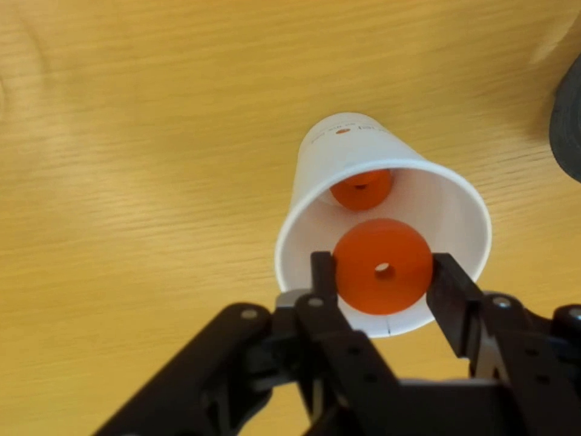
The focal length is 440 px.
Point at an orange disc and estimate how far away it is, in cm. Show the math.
Location: (382, 253)
Edges: (379, 218), (388, 313)
Size in the image = sqrt((388 - 379)^2 + (313 - 218)^2) = 95 px
True size ≈ 3.5 cm
Distance = focal length * true size / size in the image = 440 * 3.5 / 95 = 16.2 cm
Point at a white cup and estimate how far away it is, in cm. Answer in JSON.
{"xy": [350, 147], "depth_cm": 18.1}
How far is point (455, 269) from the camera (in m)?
0.15
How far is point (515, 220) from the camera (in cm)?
30.8
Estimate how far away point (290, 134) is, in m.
0.27
